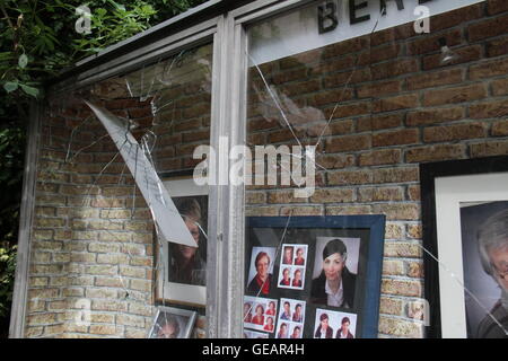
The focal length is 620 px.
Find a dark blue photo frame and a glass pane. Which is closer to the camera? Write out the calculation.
Dark blue photo frame: pixel (368, 256), depth: about 194.8 cm
Glass pane: pixel (123, 207), depth: about 229.1 cm
Compare the depths: 194.8 < 229.1
Closer to the camera: dark blue photo frame
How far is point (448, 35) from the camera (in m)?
1.870
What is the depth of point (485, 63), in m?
1.818
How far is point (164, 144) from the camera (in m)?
2.123
